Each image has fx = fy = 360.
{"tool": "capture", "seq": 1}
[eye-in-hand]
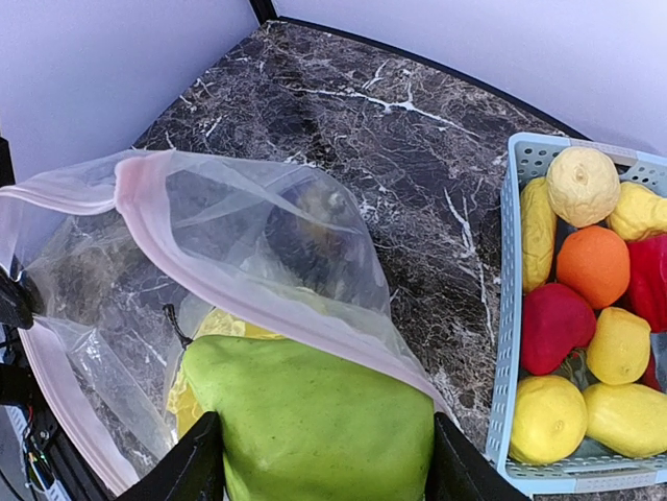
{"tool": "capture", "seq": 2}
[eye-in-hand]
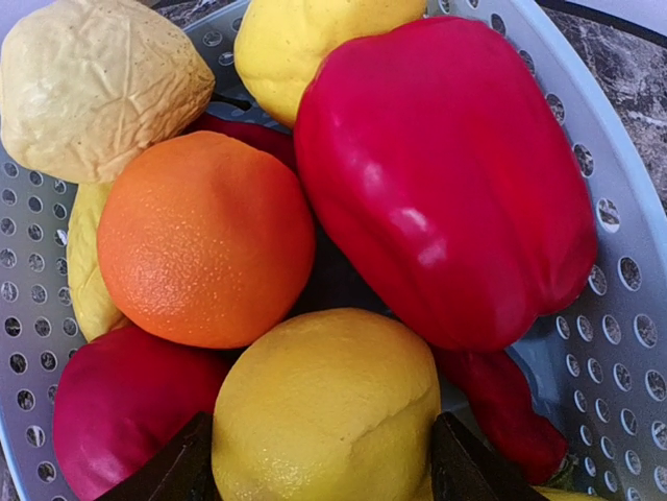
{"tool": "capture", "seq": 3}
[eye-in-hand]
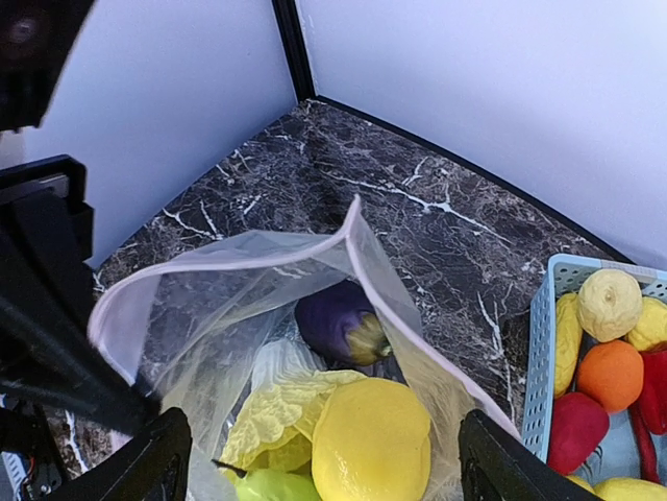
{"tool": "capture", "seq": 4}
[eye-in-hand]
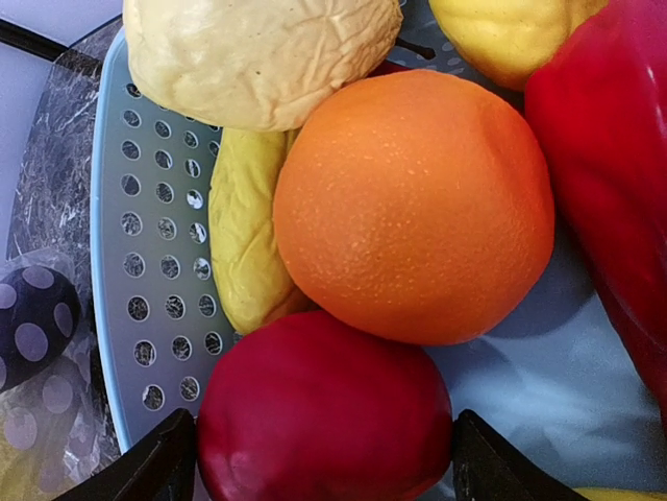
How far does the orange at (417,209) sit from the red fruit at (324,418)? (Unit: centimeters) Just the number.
5.1
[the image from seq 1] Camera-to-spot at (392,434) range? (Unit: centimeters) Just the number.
7.4
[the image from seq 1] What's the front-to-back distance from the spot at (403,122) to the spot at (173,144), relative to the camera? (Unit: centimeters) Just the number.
7.9
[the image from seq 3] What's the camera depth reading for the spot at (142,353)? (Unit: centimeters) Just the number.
8.7
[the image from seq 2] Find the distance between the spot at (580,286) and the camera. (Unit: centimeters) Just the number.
7.1
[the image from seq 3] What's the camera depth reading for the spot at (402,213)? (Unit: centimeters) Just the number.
46.5
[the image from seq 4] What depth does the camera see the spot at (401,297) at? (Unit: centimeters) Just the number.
7.6
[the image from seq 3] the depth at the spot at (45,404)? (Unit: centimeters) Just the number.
8.5
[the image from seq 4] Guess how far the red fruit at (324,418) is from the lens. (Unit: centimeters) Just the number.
7.7
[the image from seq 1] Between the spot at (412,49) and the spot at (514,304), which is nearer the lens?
spot at (514,304)
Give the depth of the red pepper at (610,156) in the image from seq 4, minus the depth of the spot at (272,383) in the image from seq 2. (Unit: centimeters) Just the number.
-2.8
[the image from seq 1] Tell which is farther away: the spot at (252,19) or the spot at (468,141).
spot at (252,19)
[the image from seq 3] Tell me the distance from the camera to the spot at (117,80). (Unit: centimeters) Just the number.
41.5
